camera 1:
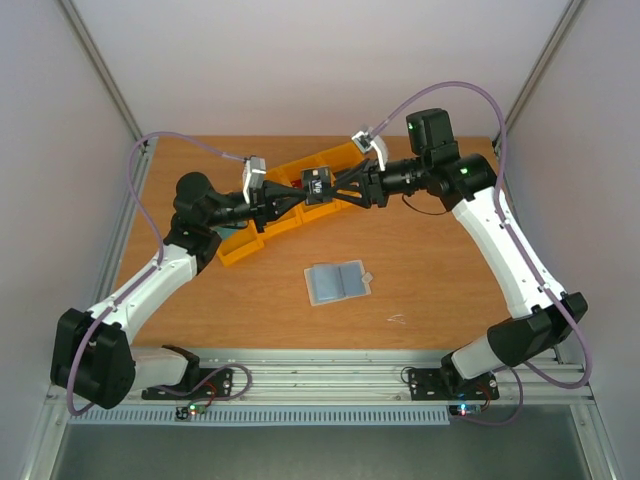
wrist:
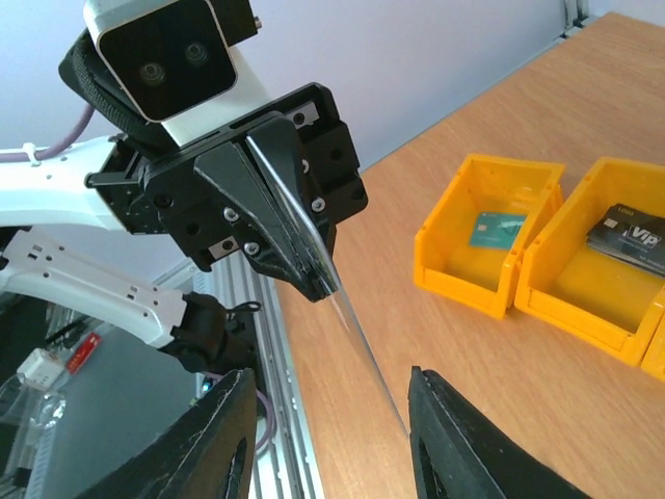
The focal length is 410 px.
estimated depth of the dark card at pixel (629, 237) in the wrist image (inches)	16.8
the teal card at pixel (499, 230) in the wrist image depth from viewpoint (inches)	20.7
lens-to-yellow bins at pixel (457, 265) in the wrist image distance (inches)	20.8
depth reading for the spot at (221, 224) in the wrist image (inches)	8.2
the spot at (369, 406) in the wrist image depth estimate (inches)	19.1
